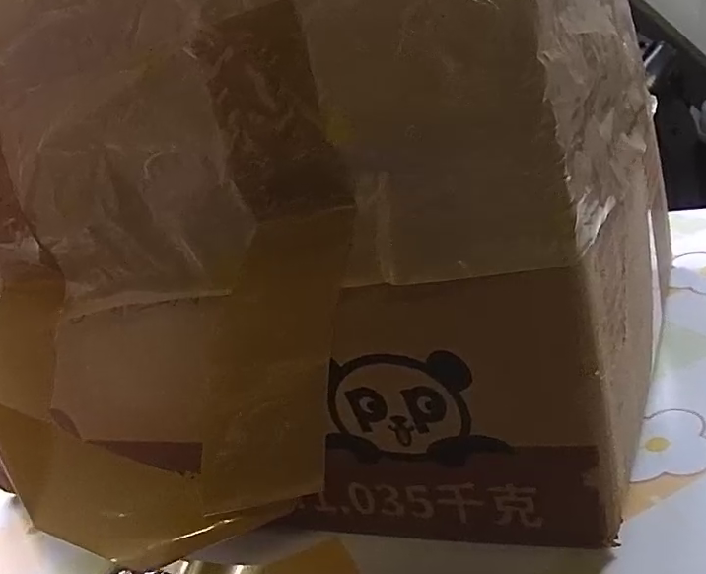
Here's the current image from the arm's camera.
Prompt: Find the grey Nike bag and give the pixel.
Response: I can't see the grey Nike bag here.

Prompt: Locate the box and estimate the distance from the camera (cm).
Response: (275, 161), 18.0 centimeters

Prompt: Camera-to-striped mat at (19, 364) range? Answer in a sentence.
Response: I don't see a striped mat.

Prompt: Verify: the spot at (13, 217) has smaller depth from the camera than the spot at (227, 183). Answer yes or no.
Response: no

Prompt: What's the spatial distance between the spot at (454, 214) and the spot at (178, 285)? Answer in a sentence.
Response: The spot at (454, 214) and the spot at (178, 285) are 8.6 centimeters apart.

